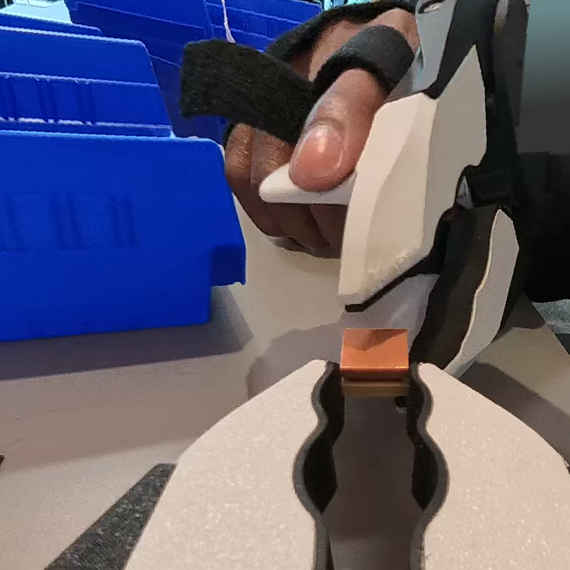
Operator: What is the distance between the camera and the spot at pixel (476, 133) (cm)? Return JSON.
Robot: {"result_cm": 17.5}
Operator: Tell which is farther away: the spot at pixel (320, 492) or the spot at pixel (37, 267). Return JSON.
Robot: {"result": "spot at pixel (37, 267)"}
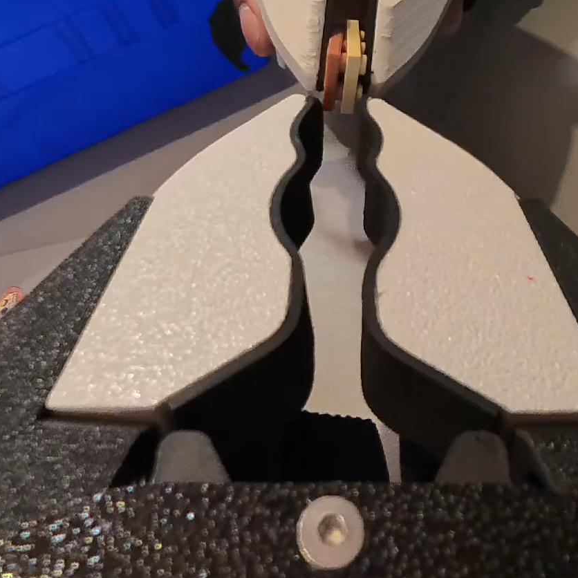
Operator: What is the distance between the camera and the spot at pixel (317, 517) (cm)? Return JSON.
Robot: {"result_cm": 5.7}
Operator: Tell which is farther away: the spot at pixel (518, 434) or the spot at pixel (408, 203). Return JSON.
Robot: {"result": "spot at pixel (408, 203)"}
